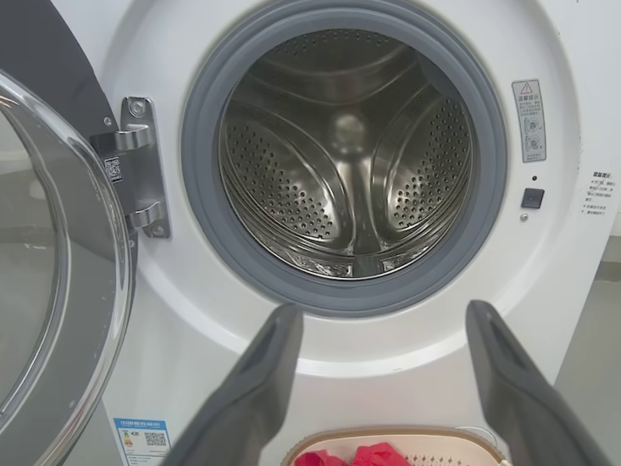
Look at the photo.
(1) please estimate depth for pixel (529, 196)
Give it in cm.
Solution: Estimated at 41.5 cm.
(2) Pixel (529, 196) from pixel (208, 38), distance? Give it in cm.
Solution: Around 35.0 cm.
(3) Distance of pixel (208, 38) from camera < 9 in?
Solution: no
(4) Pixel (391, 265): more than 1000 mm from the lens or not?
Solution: no
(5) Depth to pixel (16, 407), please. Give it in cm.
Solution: 31.8 cm, roughly.
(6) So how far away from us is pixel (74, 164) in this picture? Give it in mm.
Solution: That's 273 mm.
